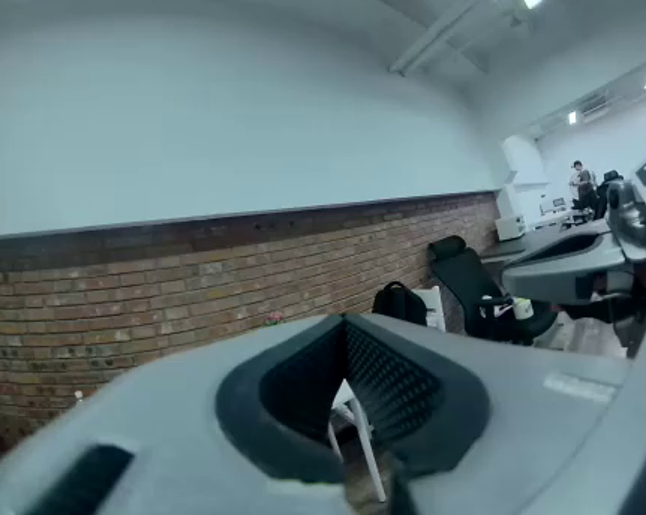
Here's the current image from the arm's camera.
Prompt: Which of the point at [345, 237] and the point at [496, 50] is at the greater distance from the camera? Answer in a sentence.
Response: Comparing the point at [345, 237] with the point at [496, 50], the object at greater depth is the point at [496, 50].

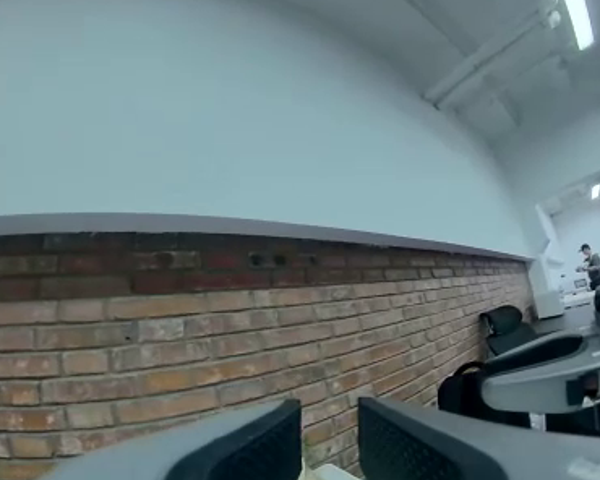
Prompt: Which of the point at [432, 99] and the point at [377, 292] is at the greater distance from the camera? Answer in a sentence.
Response: Comparing the point at [432, 99] with the point at [377, 292], the object at greater depth is the point at [432, 99].

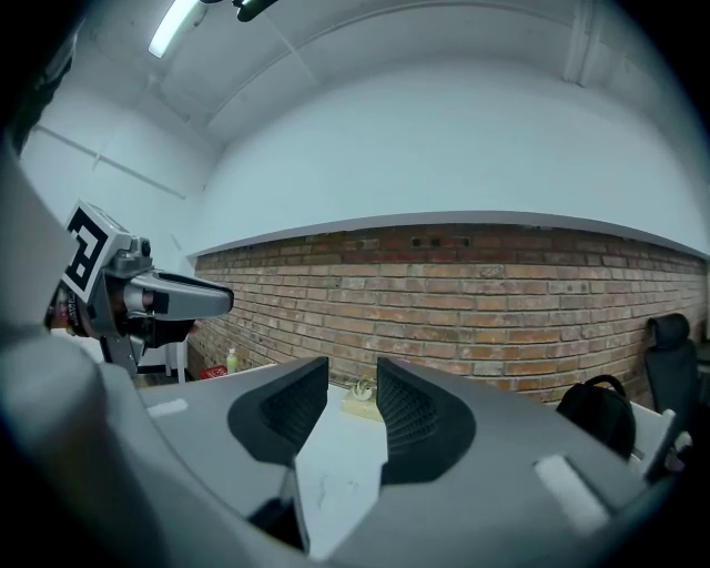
Prompt: Which of the point at [312, 402] and the point at [328, 328] is at the greater distance from the camera? Answer in a sentence.
Response: Comparing the point at [312, 402] with the point at [328, 328], the object at greater depth is the point at [328, 328].

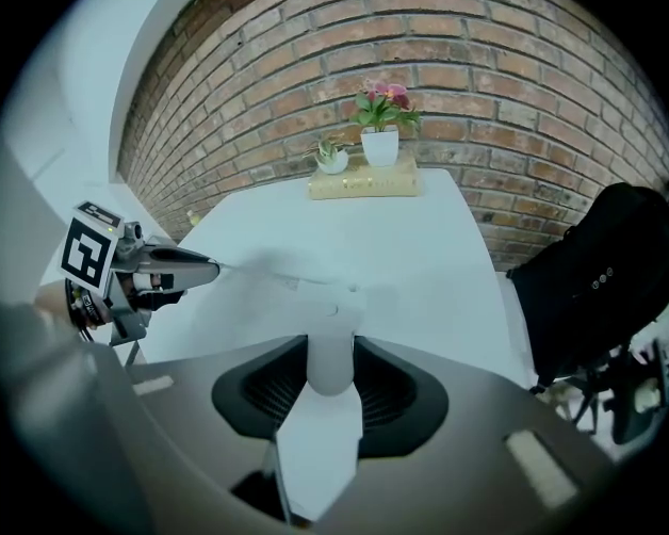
Prompt: Which of the point at [373, 241] and the point at [341, 158] is at the greater distance from the camera? Answer in a sentence.
Response: Comparing the point at [373, 241] with the point at [341, 158], the object at greater depth is the point at [341, 158].

